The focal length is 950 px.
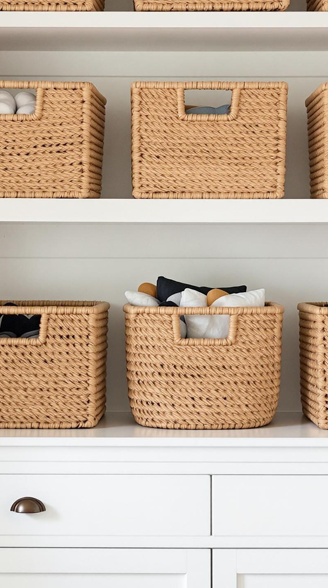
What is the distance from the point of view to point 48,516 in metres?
1.97

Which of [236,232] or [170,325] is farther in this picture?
[236,232]

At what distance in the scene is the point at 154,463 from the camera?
76.9 inches

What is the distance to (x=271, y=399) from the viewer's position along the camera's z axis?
81.9 inches

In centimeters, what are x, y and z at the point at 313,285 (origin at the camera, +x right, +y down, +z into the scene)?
(38, -2, 240)

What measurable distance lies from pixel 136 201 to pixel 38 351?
39cm

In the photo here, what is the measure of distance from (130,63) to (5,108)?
437 mm

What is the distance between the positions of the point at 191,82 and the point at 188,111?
0.20 feet

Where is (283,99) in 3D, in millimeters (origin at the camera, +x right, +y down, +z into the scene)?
(258, -416, 2078)

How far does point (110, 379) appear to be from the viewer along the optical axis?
2409 mm

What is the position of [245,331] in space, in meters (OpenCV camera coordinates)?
(0.17, 0.08, 2.02)

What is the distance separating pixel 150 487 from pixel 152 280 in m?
0.63

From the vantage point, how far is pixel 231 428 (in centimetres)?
204

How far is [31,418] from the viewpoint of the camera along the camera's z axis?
207cm

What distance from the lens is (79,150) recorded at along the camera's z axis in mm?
2098

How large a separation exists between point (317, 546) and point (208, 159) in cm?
86

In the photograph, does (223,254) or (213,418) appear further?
(223,254)

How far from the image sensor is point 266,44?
2311 millimetres

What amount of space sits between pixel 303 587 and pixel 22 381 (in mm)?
747

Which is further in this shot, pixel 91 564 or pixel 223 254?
pixel 223 254

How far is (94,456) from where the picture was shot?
1961 millimetres
